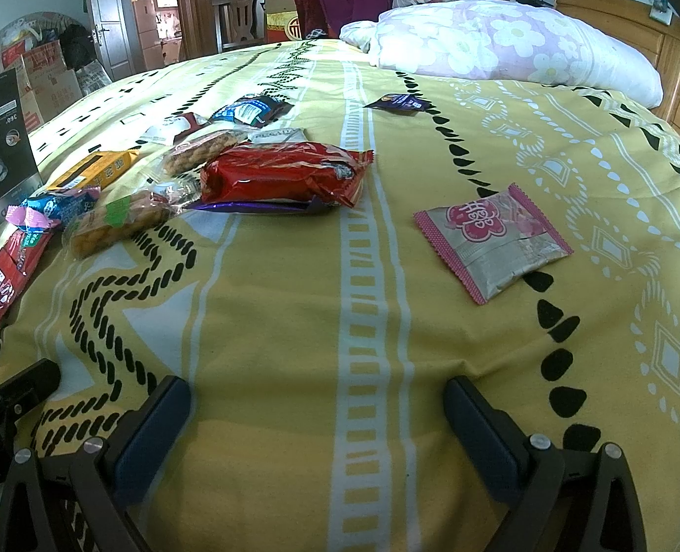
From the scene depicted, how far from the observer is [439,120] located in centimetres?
27.2

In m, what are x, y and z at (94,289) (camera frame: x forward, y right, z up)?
(0.114, -0.122, -0.005)

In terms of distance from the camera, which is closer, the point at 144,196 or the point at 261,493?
the point at 261,493

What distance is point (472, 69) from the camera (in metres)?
0.424

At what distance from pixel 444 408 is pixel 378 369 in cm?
2.6

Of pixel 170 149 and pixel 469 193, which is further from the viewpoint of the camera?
pixel 170 149

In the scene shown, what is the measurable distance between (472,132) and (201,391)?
30.5 centimetres

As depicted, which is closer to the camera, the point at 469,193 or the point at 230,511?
the point at 230,511

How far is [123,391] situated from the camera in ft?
0.270

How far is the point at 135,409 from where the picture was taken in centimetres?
7.8

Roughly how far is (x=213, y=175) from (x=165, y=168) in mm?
98

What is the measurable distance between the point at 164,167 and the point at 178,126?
0.275 feet

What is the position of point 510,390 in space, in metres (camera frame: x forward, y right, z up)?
(0.087, 0.060, -0.038)

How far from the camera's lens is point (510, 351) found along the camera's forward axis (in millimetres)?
98

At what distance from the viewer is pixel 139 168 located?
0.214m

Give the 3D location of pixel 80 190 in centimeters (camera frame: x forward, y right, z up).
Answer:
(16.5, -20.1, 7.2)

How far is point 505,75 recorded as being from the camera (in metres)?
0.415

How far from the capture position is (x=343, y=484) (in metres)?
0.067

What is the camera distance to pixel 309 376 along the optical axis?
0.300ft

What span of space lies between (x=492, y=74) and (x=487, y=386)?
586mm

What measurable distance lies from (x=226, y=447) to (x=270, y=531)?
0.029 metres

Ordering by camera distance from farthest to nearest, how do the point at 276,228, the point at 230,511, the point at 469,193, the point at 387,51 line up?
the point at 387,51 → the point at 469,193 → the point at 276,228 → the point at 230,511

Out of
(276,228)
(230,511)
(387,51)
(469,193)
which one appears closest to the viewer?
(230,511)
